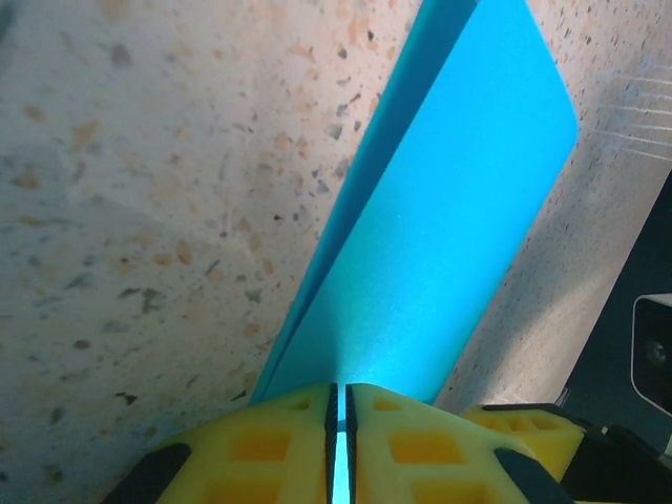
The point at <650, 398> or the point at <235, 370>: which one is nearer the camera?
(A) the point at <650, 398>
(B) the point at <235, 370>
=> B
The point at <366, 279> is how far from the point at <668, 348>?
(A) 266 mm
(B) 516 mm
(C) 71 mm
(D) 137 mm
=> D
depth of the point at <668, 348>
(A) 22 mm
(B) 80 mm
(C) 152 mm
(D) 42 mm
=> C
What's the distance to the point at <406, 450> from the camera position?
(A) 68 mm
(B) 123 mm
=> A
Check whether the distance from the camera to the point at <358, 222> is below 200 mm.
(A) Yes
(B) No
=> A
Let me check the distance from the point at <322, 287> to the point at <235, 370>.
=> 22 mm
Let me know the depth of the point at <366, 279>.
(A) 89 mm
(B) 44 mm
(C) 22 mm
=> A
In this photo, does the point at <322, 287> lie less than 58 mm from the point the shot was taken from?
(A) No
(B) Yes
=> A
